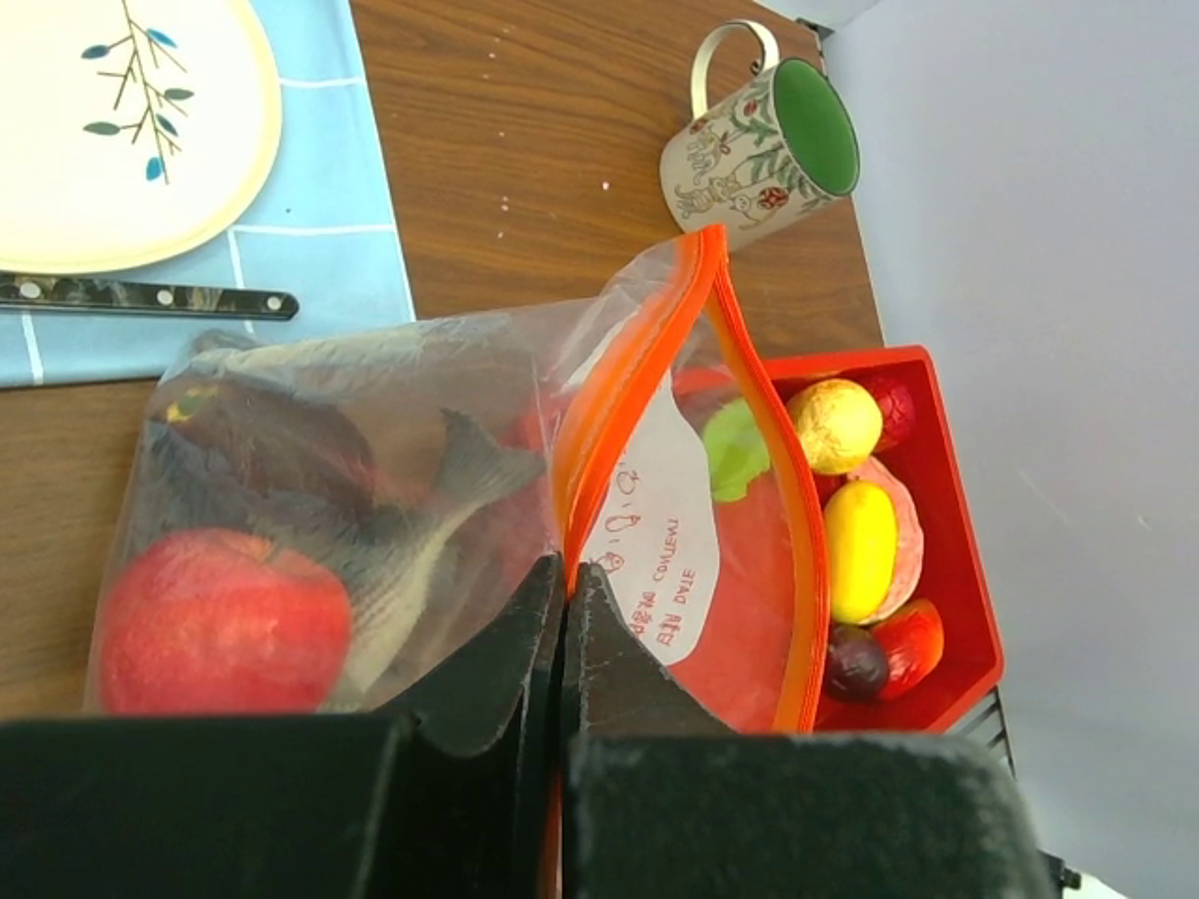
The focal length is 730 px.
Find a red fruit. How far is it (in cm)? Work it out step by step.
Position in the image: (909, 635)
Edges: (904, 607), (914, 685)
Span in pixels = sqrt((914 - 904)^2 + (685 - 607)^2) = 79 px
True span: about 6.3 cm
Depth = focal length * true span / span in pixels = 730 * 6.3 / 79 = 58.2 cm
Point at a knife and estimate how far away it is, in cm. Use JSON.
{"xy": [23, 291], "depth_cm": 28.2}
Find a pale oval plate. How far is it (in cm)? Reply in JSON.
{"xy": [143, 103], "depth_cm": 32.3}
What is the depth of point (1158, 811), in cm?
65.7
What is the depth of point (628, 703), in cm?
8.1
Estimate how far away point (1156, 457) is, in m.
0.630
